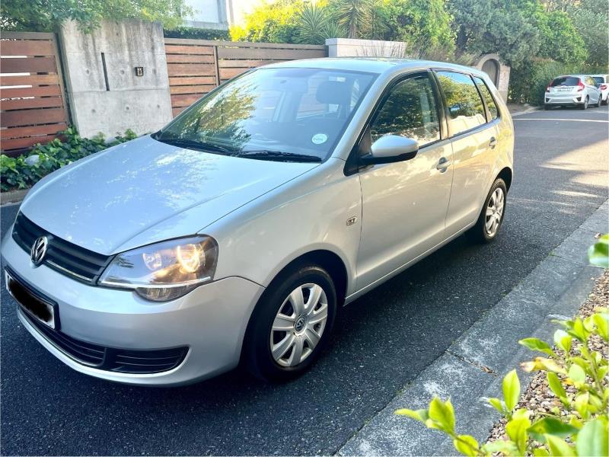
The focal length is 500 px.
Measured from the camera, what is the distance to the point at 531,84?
2175 centimetres

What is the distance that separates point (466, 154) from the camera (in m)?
3.89

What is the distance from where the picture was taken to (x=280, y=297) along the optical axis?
2.48m

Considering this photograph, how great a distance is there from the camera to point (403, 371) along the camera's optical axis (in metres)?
2.84

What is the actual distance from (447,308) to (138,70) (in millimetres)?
7535

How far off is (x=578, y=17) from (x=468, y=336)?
104 ft

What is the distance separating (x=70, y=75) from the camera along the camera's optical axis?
8016 mm

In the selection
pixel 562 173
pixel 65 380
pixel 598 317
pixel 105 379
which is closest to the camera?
pixel 598 317

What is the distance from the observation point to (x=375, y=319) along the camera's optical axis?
342 centimetres

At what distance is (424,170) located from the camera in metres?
3.37

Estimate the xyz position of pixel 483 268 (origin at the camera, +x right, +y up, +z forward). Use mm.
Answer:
(1536, -342, 4250)

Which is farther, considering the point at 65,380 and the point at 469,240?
the point at 469,240

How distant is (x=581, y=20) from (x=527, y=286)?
100ft

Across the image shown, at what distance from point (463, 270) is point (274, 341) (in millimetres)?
2243

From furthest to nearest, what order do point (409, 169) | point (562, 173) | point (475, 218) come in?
point (562, 173)
point (475, 218)
point (409, 169)

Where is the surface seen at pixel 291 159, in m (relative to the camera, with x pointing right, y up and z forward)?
(-0.08, 0.40, 2.86)

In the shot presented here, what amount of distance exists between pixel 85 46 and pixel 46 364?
6839 mm

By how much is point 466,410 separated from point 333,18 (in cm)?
1337

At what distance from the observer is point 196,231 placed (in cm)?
223

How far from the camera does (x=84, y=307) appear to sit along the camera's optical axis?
2178 mm

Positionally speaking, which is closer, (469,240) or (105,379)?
(105,379)

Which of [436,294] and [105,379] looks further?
[436,294]

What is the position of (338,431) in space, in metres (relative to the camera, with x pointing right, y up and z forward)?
(0.16, -0.97, 2.37)
